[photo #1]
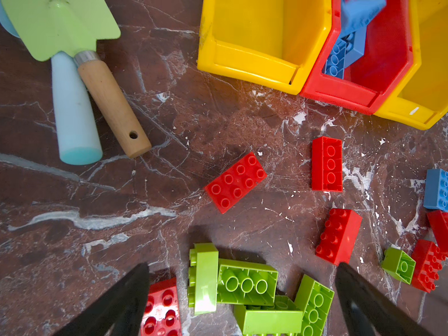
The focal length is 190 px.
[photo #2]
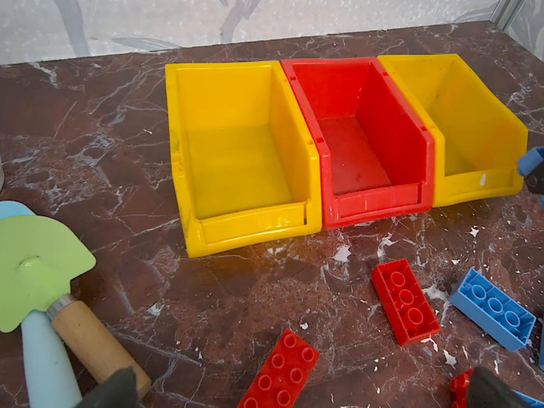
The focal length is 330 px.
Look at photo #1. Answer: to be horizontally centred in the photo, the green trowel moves right.
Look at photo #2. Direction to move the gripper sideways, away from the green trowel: right.
